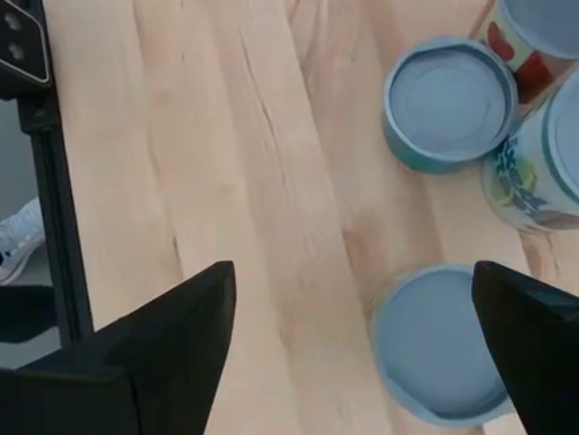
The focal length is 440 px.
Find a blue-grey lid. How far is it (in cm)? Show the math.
Pixel: (450, 93)
Edge pixels: (405, 54), (496, 145)
Size in the image = sqrt((496 - 405)^2 + (145 - 54)^2) = 129 px
Real size: about 6.4 cm
Depth = focal length * real size / size in the image = 440 * 6.4 / 129 = 21.8 cm
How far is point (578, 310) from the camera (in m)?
0.076
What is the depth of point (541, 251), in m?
0.233
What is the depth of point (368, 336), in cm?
23.3
